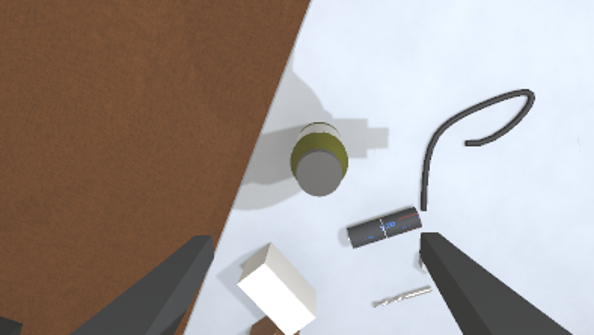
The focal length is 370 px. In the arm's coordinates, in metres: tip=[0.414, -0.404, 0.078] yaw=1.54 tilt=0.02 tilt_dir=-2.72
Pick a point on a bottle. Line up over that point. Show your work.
Bottle: at (318, 162)
Going straight down, the gripper lands at: (318, 180)
Error right in the image ≈ 0.001 m
Error up in the image ≈ 0.013 m
Image right, in the arm's axes = (cos(yaw), sin(yaw)) = (cos(1.54), sin(1.54)) = (0.031, 1.000)
Image up, in the arm's axes = (-sin(yaw), cos(yaw)) = (-1.000, 0.031)
Move = error right × image right + error up × image up = 0.001 × (0.031, 1.000) + 0.013 × (-1.000, 0.031) = (-0.013, 0.001) m
Target = tip + move = (0.414, -0.404) + (-0.013, 0.001) = (0.401, -0.403) m
Distance to move = √((-0.013)² + 0.001²) = 0.013 m
Lined up already (within 0.02 m)? 0.013 < 0.02, so yes
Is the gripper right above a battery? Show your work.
Battery: at (385, 227)
Going straight down, the gripper lands at: (318, 180)
Error right in the image ≈ 0.062 m
Error up in the image ≈ -0.072 m
Image right, in the arm's axes = (cos(yaw), sin(yaw)) = (cos(1.54), sin(1.54)) = (0.031, 1.000)
Image up, in the arm's axes = (-sin(yaw), cos(yaw)) = (-1.000, 0.031)
Move = error right × image right + error up × image up = 0.062 × (0.031, 1.000) + (-0.072) × (-1.000, 0.031) = (0.074, 0.060) m
Target = tip + move = (0.414, -0.404) + (0.074, 0.060) = (0.488, -0.344) m
Distance to move = √(0.074² + 0.060²) = 0.095 m
Lined up (within 0.02 m)? 0.095 ≥ 0.02, so no
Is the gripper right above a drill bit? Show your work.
Drill bit: at (404, 296)
Going straight down, the gripper lands at: (318, 180)
Error right in the image ≈ 0.088 m
Error up in the image ≈ -0.156 m
Image right, in the arm's axes = (cos(yaw), sin(yaw)) = (cos(1.54), sin(1.54)) = (0.031, 1.000)
Image up, in the arm's axes = (-sin(yaw), cos(yaw)) = (-1.000, 0.031)
Move = error right × image right + error up × image up = 0.088 × (0.031, 1.000) + (-0.156) × (-1.000, 0.031) = (0.159, 0.083) m
Target = tip + move = (0.414, -0.404) + (0.159, 0.083) = (0.573, -0.321) m
Distance to move = √(0.159² + 0.083²) = 0.179 m
Lined up (within 0.02 m)? 0.179 ≥ 0.02, so no
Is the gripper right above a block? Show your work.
Block: at (279, 290)
Going straight down, the gripper lands at: (318, 180)
Error right in the image ≈ -0.037 m
Error up in the image ≈ -0.122 m
Image right, in the arm's axes = (cos(yaw), sin(yaw)) = (cos(1.54), sin(1.54)) = (0.031, 1.000)
Image up, in the arm's axes = (-sin(yaw), cos(yaw)) = (-1.000, 0.031)
Move = error right × image right + error up × image up = -0.037 × (0.031, 1.000) + (-0.122) × (-1.000, 0.031) = (0.121, -0.041) m
Target = tip + move = (0.414, -0.404) + (0.121, -0.041) = (0.535, -0.445) m
Distance to move = √(0.121² + (-0.041)²) = 0.128 m
Lined up (within 0.02 m)? 0.128 ≥ 0.02, so no
